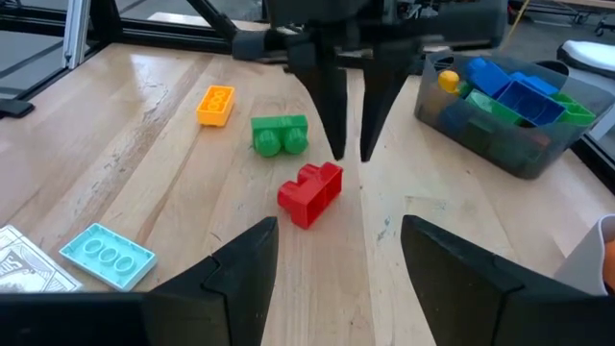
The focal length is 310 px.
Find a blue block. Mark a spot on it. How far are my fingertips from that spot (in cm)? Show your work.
Where the fingertips would meet: at (338, 228), depth ~ 10.9 cm
Blue block: at (101, 251), depth ~ 23.7 cm
Ahead = object depth - fingertip depth = 23.7 - 10.9 = 12.8 cm
Right of the fingertips ~ -17.0 cm
Down from the fingertips ~ 4.0 cm
Distance = sqrt(ahead**2 + right**2 + down**2) = sqrt(12.8**2 + (-17.0)**2 + 4.0**2) = 21.7 cm
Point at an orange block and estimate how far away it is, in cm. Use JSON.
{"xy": [214, 109], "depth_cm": 37.5}
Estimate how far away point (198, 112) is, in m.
0.370
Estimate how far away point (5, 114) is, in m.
0.360
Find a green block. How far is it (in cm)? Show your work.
Pixel: (279, 131)
Opposite edges: (253, 137), (306, 134)
Size in pixels = sqrt((306 - 253)**2 + (137 - 134)**2) = 53 px
Actual size ~ 5.9 cm
Depth = focal length * actual size / size in pixels = 310 * 5.9 / 53 = 34.5 cm
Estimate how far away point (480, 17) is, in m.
0.159
